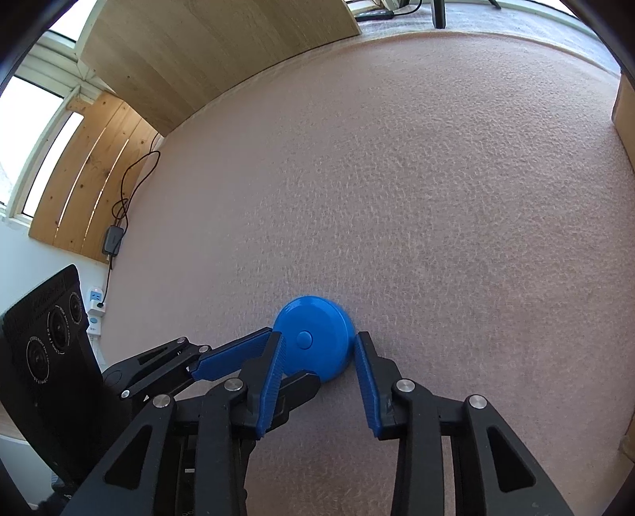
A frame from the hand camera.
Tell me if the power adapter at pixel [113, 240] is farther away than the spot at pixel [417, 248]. yes
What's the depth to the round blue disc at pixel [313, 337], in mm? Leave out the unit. 126
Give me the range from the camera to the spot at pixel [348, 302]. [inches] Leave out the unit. 5.4
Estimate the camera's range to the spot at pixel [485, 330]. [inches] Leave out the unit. 3.8
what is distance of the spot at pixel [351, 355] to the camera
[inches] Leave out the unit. 4.9
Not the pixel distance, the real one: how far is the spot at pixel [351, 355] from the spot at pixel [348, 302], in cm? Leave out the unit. 3.0
